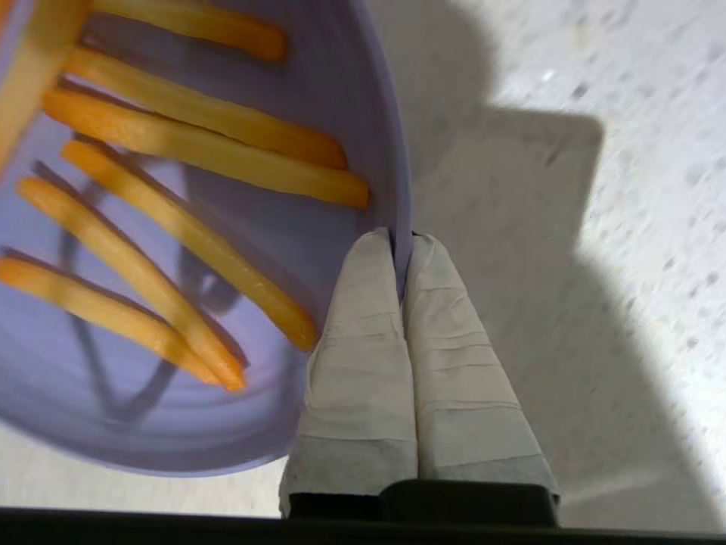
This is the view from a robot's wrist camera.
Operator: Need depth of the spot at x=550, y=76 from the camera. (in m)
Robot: About 0.128 m
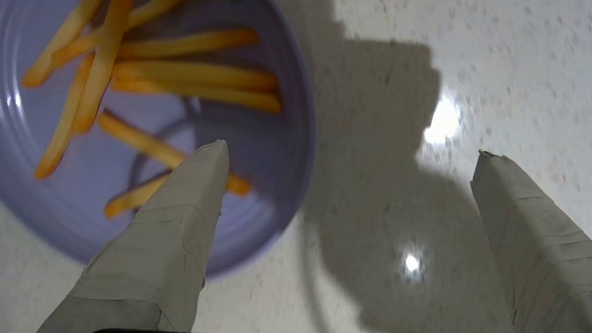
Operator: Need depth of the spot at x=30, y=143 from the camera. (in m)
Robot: About 0.230 m
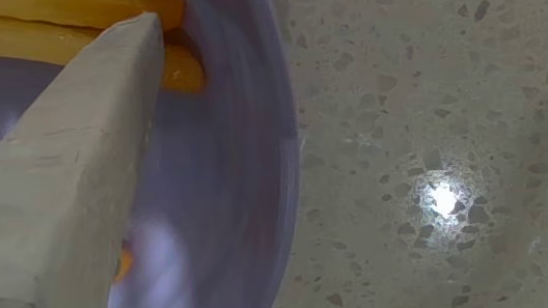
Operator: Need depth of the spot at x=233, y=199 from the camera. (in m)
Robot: About 0.151 m
